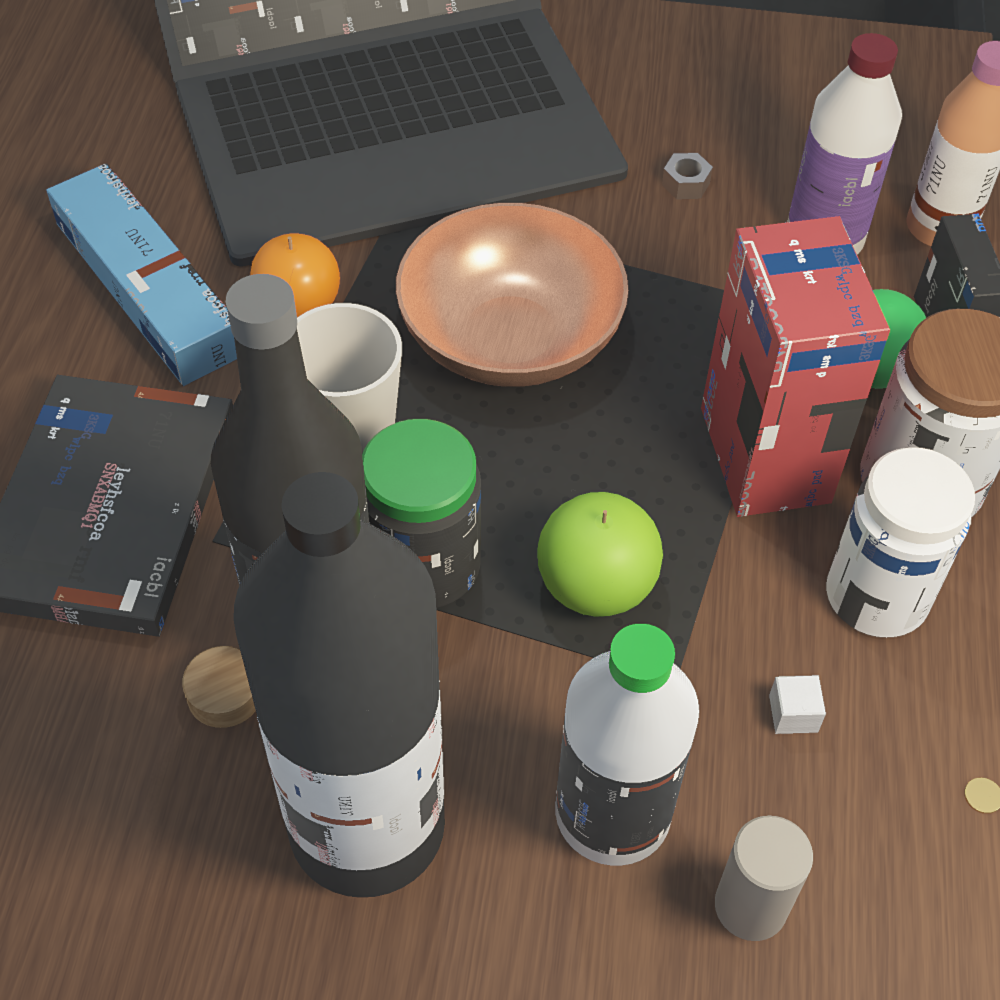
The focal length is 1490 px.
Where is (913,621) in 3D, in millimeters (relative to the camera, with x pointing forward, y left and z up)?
(898, -248, -73)

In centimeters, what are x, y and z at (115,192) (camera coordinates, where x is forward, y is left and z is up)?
(107.8, 27.7, 22.2)

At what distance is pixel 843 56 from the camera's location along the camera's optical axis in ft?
4.047

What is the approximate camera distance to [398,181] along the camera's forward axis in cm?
112.3

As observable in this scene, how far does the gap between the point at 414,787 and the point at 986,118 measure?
0.614 metres

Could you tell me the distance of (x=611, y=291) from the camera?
3.390 feet

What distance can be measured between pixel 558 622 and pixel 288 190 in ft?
1.358

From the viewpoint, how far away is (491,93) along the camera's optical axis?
118.1 cm

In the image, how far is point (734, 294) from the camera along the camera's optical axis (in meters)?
0.899

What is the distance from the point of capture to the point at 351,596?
1.988 ft

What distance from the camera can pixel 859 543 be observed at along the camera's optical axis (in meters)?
0.858

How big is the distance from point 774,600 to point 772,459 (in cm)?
8.8

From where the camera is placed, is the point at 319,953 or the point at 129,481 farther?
the point at 129,481

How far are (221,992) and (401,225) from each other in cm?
56.5

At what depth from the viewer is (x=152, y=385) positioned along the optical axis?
3.349 feet

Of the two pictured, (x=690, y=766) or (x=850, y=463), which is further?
(x=850, y=463)

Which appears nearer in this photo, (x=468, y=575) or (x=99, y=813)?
(x=99, y=813)
